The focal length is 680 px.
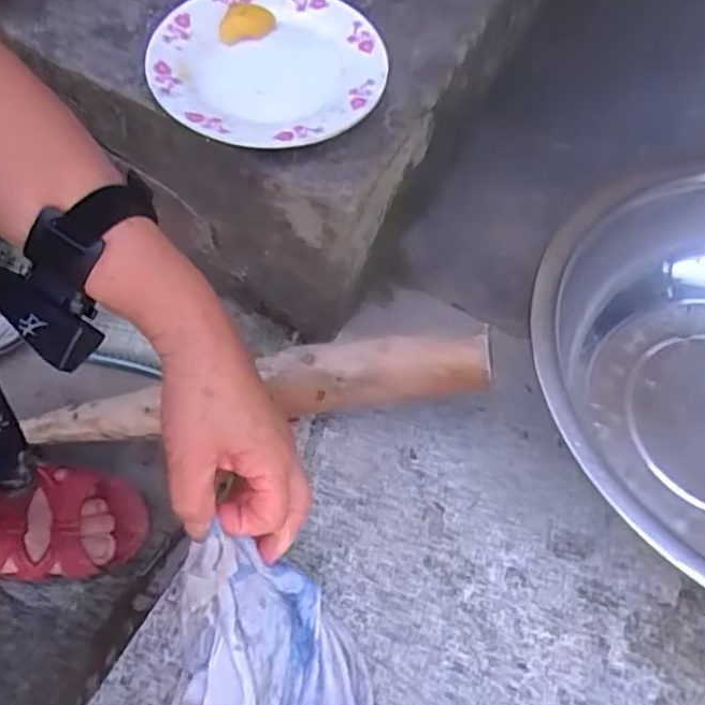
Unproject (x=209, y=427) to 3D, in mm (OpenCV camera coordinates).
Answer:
(-74, 39, 351)

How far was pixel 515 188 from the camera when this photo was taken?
699 mm

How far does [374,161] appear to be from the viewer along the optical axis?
494 mm

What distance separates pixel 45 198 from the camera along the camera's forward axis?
33.5cm

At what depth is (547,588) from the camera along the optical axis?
51.2 centimetres

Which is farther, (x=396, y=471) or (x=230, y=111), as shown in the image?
(x=396, y=471)

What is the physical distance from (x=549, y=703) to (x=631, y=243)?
0.362 metres

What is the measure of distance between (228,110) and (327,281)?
0.151 metres

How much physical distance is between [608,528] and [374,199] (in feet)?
1.020

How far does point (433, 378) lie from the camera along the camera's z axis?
0.509 metres

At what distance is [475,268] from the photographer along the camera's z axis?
646 millimetres

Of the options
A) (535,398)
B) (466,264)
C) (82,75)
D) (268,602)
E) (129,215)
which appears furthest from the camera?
(466,264)

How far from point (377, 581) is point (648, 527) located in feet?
0.644

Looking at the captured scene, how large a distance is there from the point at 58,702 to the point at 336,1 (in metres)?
0.594

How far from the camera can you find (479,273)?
64.2 centimetres

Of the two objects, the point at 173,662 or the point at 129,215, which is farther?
the point at 173,662

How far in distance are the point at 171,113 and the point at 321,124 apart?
10.6 centimetres

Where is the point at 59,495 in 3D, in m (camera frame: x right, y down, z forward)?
(-0.250, 0.122, 0.573)

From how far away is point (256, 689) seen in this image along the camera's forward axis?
17.91 inches

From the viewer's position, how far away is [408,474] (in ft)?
1.808

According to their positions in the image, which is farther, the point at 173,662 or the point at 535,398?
the point at 535,398

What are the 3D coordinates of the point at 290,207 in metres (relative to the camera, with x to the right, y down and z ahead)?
(-0.046, -0.106, 0.504)

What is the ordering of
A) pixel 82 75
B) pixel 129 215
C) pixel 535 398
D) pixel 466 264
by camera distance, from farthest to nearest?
pixel 466 264 → pixel 535 398 → pixel 82 75 → pixel 129 215
